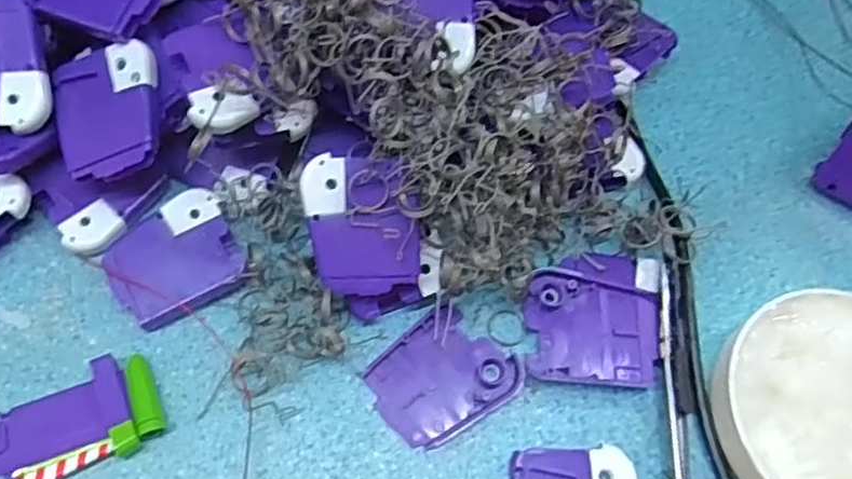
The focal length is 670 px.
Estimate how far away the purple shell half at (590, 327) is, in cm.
31.3
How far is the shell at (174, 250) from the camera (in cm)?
32.1
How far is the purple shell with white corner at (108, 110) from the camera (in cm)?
31.6
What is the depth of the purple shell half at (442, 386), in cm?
30.7
